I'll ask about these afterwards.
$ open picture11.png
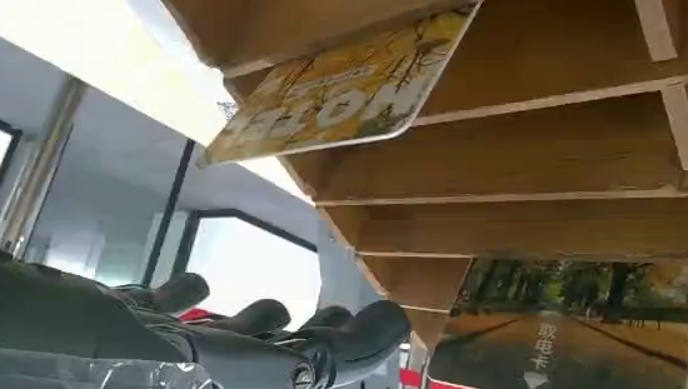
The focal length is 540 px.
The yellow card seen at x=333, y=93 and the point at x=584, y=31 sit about 5.2 cm from each other.
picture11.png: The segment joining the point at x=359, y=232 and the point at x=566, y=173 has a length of 7.8 cm.
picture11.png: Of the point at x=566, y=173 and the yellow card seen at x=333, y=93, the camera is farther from the point at x=566, y=173.
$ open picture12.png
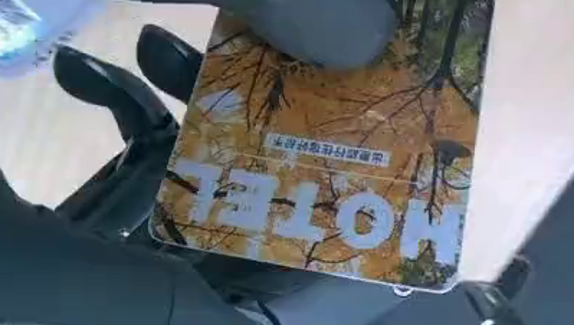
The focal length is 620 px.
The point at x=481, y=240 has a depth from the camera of 48.9 cm.
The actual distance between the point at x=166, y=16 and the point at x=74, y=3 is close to 5.1 cm.
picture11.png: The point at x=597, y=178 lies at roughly 12.6 cm from the camera.
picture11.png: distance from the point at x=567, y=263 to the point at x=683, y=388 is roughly 4.0 cm
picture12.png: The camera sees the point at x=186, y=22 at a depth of 29.0 cm.
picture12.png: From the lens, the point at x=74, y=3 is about 24.2 cm away.
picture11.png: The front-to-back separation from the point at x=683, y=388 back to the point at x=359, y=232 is 7.6 cm.
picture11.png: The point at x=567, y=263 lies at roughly 14.8 cm from the camera.
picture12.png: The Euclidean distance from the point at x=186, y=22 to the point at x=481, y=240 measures 31.1 cm.
